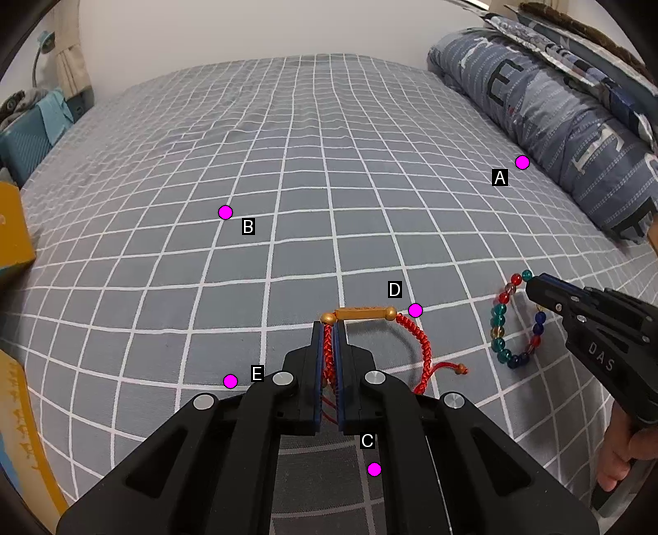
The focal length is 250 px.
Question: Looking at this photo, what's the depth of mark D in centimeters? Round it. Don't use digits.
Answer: Sixteen centimetres.

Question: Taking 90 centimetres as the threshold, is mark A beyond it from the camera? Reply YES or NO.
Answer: NO.

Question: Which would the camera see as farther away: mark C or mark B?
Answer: Mark B.

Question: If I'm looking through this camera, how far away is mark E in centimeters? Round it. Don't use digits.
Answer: Thirteen centimetres.

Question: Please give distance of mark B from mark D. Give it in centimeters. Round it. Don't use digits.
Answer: Eighteen centimetres.

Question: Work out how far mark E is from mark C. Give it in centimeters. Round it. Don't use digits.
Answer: Nine centimetres.

